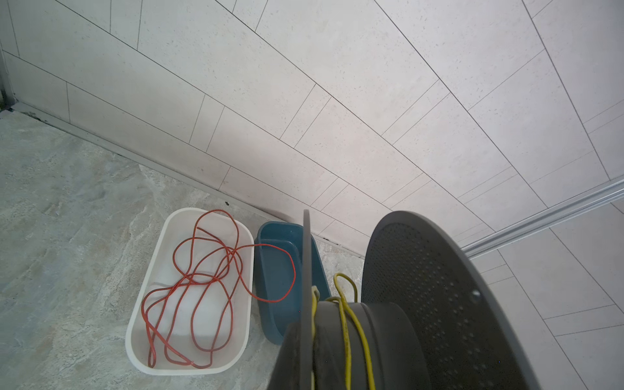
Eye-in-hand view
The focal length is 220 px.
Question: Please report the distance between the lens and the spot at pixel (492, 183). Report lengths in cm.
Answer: 56cm

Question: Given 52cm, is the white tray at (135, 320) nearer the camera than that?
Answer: yes

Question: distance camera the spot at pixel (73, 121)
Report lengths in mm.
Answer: 440mm

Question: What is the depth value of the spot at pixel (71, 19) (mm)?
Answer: 329mm

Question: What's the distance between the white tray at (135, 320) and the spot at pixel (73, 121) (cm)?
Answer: 42cm

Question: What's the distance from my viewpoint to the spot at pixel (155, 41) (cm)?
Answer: 35cm

